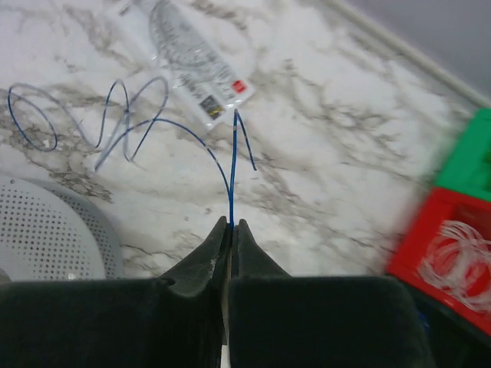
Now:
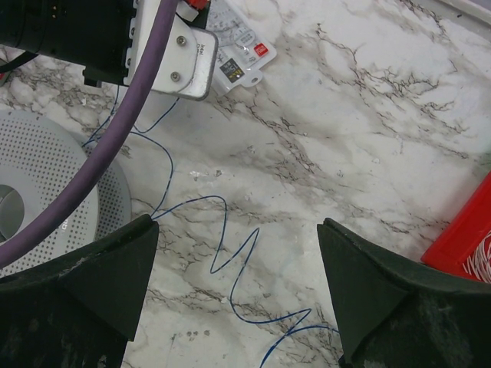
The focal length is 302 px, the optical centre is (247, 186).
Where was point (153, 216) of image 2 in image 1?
[147, 261]
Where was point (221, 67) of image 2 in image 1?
[200, 104]
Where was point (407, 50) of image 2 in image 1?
[364, 87]
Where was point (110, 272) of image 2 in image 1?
on the gripper
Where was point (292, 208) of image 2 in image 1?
[279, 237]
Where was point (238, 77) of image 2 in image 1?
[219, 114]
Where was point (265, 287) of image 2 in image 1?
hidden
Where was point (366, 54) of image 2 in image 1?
[331, 91]
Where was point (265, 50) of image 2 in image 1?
[243, 87]
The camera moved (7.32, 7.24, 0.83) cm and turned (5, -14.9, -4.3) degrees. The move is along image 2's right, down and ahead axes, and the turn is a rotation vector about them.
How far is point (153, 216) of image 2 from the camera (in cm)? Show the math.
In image 1: (147, 261)
Lens distortion: small
With the camera's turn undone = (147, 261) rotated by (-5, 14.9, 4.3) degrees = (221, 280)
Disparity in x = 221 - 153 = 68 px
Pixels from centre = 221 - 247 = -26 px
Depth = (focal length × move right - pixels from centre × move ahead) / disparity = (302 × 7.32 - (-26) × 0.83) / 68 = (2210.64 - (-21.58)) / 68 = 2232.22 / 68 = 32.8 cm
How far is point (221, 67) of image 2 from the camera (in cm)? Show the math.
In image 1: (200, 104)
Lens distortion: small
With the camera's turn undone = (200, 104) rotated by (-5, 14.9, 4.3) degrees = (284, 132)
Disparity in y = 132 - 67 = 65 px
Pixels from centre = 132 - 186 = -54 px
Depth = (focal length × move down - pixels from centre × move ahead) / disparity = (302 × 7.24 - (-54) × 0.83) / 65 = (2186.48 - (-44.82)) / 65 = 2231.3 / 65 = 34.3 cm
